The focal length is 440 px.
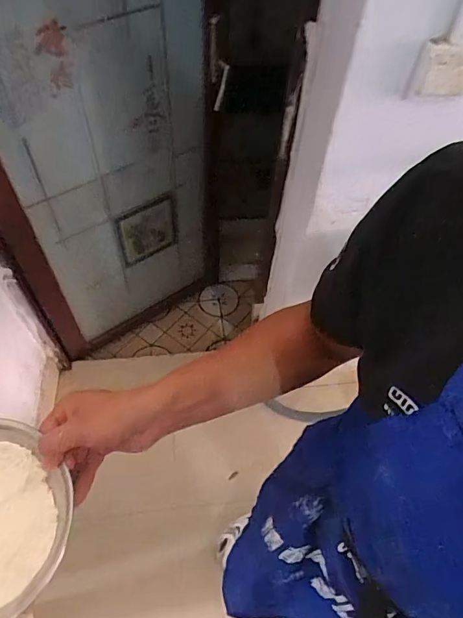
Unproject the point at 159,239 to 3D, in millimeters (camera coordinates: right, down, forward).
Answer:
(-249, -240, 1529)

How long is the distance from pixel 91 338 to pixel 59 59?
0.978 metres

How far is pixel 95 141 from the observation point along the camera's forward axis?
3.715 ft

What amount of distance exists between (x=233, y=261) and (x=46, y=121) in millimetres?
1223

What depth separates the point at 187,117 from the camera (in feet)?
4.408

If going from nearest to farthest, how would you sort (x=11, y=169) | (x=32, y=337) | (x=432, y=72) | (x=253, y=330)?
(x=253, y=330) < (x=432, y=72) < (x=11, y=169) < (x=32, y=337)

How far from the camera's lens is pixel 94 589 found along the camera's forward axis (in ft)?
4.255

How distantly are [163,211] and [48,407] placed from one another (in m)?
0.768

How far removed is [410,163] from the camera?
0.804 meters

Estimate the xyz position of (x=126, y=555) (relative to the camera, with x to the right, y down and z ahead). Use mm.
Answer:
(-324, 758, 1352)

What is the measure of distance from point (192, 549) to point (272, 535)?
835mm

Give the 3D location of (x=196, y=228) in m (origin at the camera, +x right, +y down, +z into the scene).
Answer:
(-0.132, -0.303, 1.646)

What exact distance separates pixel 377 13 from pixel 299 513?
650 mm

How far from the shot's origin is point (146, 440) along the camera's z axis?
454 mm

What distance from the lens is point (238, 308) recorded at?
1891 mm

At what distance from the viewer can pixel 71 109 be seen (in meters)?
1.023

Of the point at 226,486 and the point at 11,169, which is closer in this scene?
the point at 11,169

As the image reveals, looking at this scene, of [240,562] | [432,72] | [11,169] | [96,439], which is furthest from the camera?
[11,169]

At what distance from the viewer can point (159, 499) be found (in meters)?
1.410

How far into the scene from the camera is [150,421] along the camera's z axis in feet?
1.476

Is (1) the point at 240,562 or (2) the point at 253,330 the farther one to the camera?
(1) the point at 240,562

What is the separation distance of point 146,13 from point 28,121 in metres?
0.344

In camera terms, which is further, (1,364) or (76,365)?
(76,365)
